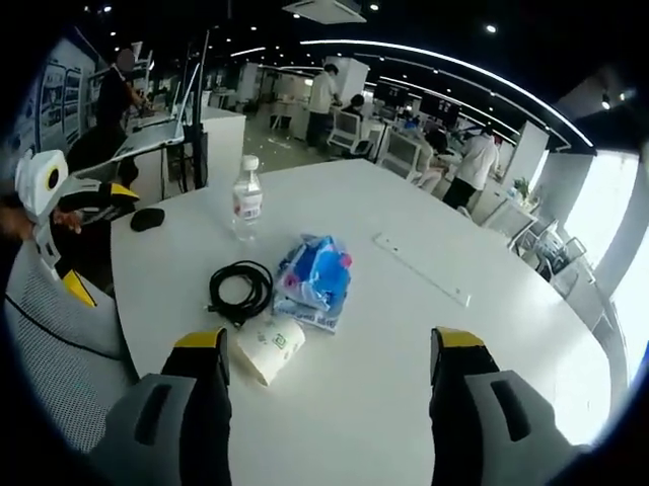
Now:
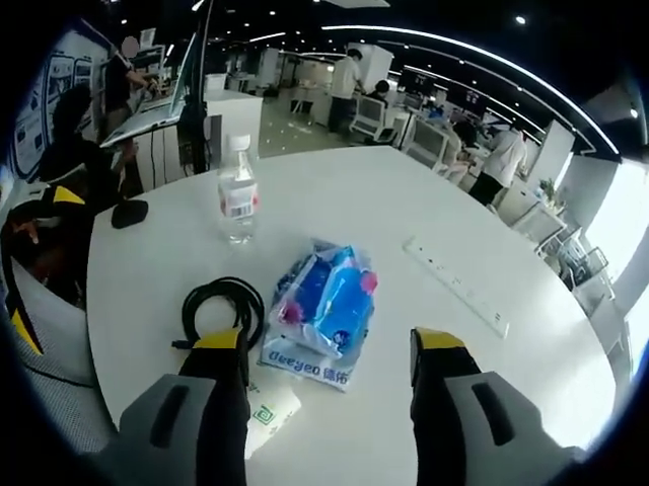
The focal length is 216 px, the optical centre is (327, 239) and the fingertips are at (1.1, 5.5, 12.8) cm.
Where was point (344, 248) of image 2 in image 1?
[325, 237]
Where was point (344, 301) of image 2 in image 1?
[328, 273]
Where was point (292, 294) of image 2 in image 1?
[291, 270]
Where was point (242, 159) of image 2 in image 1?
[253, 175]
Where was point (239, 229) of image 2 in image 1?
[247, 228]
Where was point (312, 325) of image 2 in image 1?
[308, 283]
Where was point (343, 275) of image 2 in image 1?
[326, 255]
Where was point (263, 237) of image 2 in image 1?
[265, 234]
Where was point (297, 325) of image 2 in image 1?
[297, 285]
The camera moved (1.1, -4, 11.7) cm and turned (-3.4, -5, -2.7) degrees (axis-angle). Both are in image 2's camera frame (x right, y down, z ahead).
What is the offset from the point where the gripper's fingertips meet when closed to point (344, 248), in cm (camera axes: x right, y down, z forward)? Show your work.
In image 1: (325, 237)
Lens distortion: small
Without the rotation = (325, 237) rotated by (3.4, 5, 2.7) degrees = (344, 224)
Parallax in y = 224 - 248 = -24 px
Pixels from centre = 224 - 239 = -15 px
Depth = (focal length * move down - pixels from centre * move ahead) / parallax = (216 * (-4) - (-15) * 11.7) / (-24) = (-864 - (-175.5)) / (-24) = -688.5 / (-24) = 28.7 cm
Right of the camera = (x - centre x) * depth / focal length = (344 - 327) * 28.7 / 216 = 2.3 cm
Down from the camera = (y - centre y) * depth / focal length = (248 - 239) * 28.7 / 216 = 1.2 cm
From the fingertips = (right, down, depth) - fingertips = (2.3, 1.2, 28.7) - (1.1, 5.5, 12.8) = (1.2, -4.3, 15.9) cm
Between the fingers? no
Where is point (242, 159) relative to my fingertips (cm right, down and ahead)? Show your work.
In image 1: (253, 175)
Lens distortion: small
Without the rotation = (253, 175) rotated by (3.4, 5, 2.7) degrees = (276, 160)
Parallax in x = 276 - 242 = 34 px
Pixels from centre = 276 - 327 = -51 px
Depth = (focal length * move right - pixels from centre * move ahead) / parallax = (216 * 1.1 - (-51) * 11.7) / 34 = (237.6 - (-596.7)) / 34 = 834.3 / 34 = 24.5 cm
Right of the camera ≈ -10.7 cm
Down from the camera ≈ -10.2 cm
From the fingertips = (right, down, depth) - fingertips = (-10.7, -10.2, 24.5) - (1.1, 5.5, 12.8) = (-11.8, -15.7, 11.7) cm
Between the fingers? no
